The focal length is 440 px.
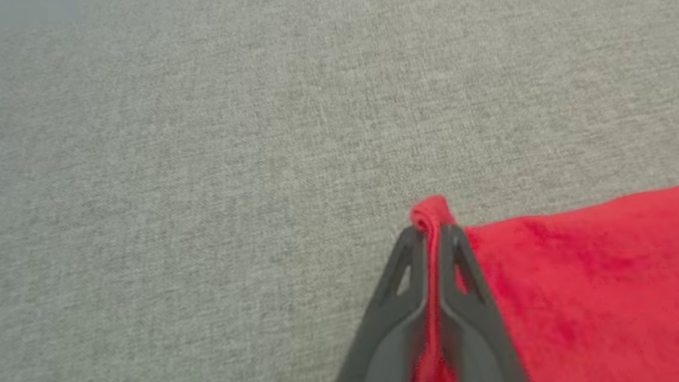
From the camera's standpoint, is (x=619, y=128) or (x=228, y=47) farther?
(x=228, y=47)

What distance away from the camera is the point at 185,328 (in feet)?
0.401

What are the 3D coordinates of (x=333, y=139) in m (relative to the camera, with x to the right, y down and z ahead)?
(-0.001, -0.016, 0.145)

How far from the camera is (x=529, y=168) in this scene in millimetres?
123

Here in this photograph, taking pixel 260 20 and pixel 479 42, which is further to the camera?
pixel 260 20

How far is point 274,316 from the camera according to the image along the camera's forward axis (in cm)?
11.8

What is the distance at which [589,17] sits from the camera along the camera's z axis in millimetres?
151

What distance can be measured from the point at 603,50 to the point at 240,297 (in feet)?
0.472

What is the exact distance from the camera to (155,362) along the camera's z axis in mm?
119

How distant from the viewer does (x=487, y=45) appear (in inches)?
6.03

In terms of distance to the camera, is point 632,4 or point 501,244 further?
point 632,4

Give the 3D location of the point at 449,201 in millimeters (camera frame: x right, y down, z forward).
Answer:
(32, 3, 123)

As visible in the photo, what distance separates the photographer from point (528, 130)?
130 millimetres

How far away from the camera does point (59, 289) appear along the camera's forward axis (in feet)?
0.454

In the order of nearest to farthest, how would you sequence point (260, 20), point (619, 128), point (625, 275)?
point (625, 275), point (619, 128), point (260, 20)

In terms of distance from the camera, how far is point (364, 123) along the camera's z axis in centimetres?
14.6

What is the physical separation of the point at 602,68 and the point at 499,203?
66mm

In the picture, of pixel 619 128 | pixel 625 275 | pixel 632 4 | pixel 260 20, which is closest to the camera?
pixel 625 275

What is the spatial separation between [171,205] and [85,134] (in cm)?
5.2

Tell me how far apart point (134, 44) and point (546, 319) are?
0.186 metres

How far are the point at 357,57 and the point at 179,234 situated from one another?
8.5 cm

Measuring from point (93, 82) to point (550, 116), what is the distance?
170 millimetres

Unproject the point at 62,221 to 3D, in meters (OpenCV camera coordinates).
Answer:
(-0.086, 0.010, 0.152)
